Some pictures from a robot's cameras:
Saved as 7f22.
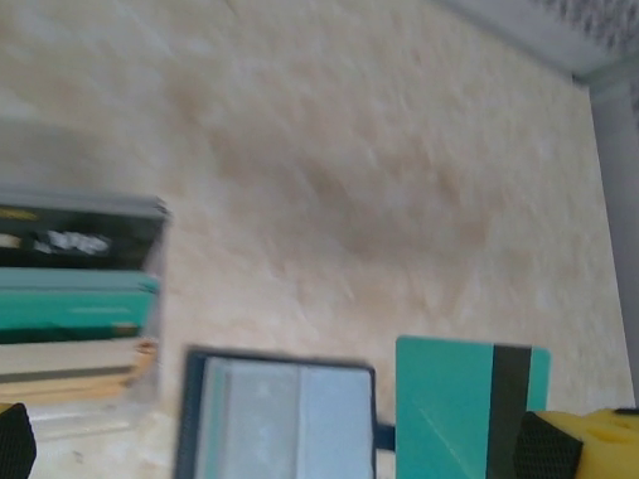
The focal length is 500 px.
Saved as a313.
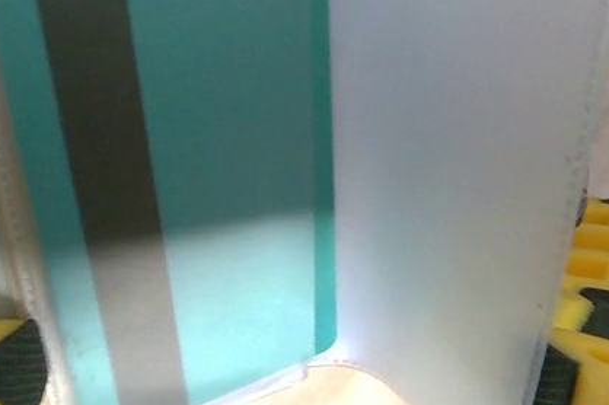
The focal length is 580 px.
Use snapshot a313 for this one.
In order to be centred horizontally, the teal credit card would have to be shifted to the right.
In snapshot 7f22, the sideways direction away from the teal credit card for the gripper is left.
